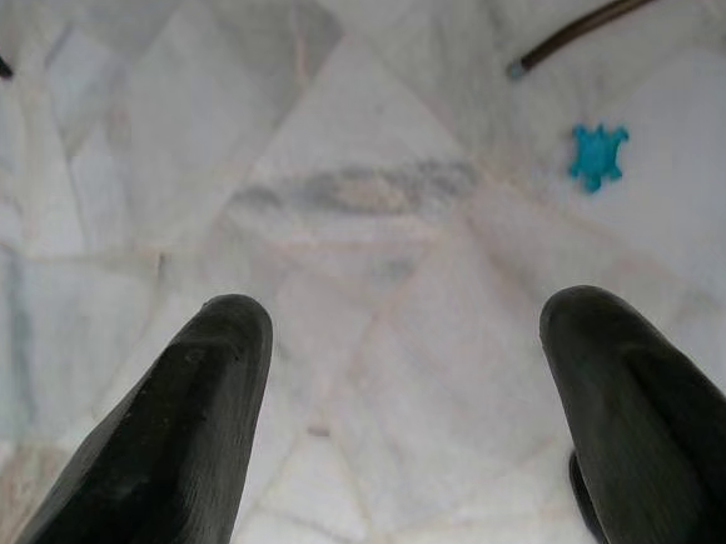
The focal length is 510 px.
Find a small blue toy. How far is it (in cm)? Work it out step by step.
Pixel: (595, 164)
Endpoints: (593, 193), (603, 125)
Apparent span = sqrt((603 - 593)^2 + (193 - 125)^2) = 69 px
Real span ≈ 9.4 cm
Distance = focal length * real span / apparent span = 510 * 9.4 / 69 = 69.5 cm
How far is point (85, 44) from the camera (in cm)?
93.5
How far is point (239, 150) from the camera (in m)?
0.83
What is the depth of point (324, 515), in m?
0.70
